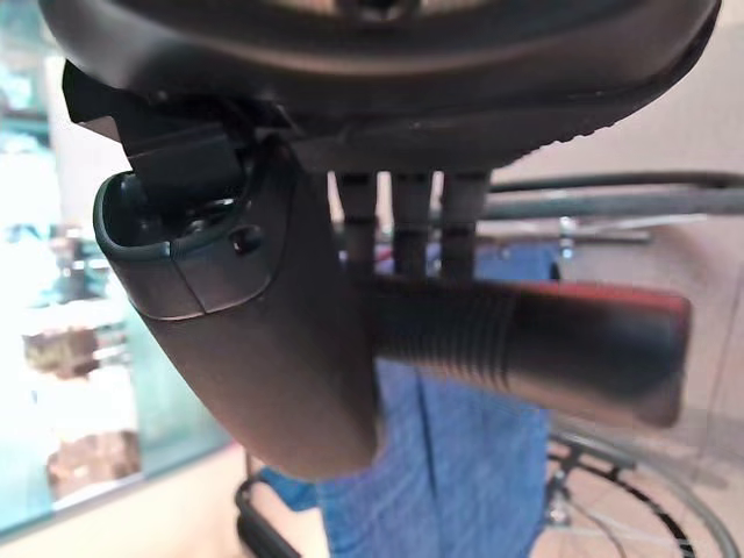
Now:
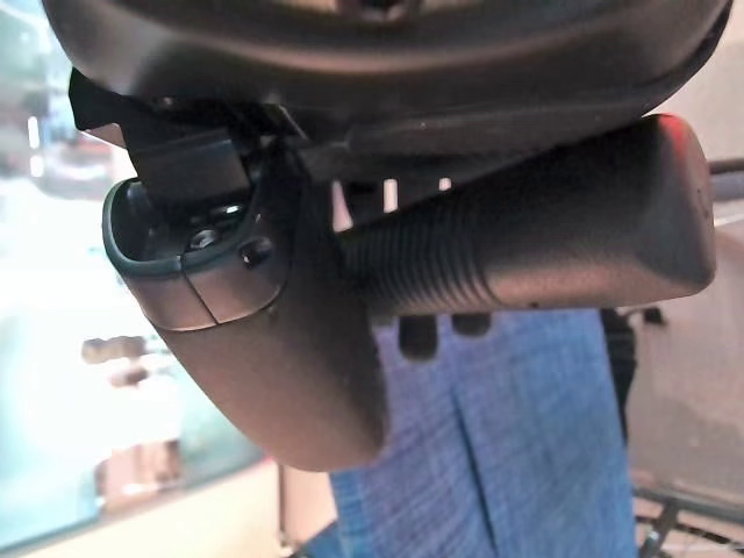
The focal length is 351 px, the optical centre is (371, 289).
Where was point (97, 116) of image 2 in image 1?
on the gripper
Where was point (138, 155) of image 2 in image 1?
on the gripper
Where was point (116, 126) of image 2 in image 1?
on the gripper
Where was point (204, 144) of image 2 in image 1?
on the gripper
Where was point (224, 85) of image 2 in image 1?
on the gripper
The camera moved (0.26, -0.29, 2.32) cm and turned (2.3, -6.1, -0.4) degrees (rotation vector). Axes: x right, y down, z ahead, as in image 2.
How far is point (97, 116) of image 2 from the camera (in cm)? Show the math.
In image 1: it moves with the camera, so can't triangulate
Estimated depth ~ 5.2 cm
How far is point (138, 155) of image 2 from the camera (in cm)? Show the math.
In image 1: it moves with the camera, so can't triangulate
Estimated depth ~ 5.2 cm
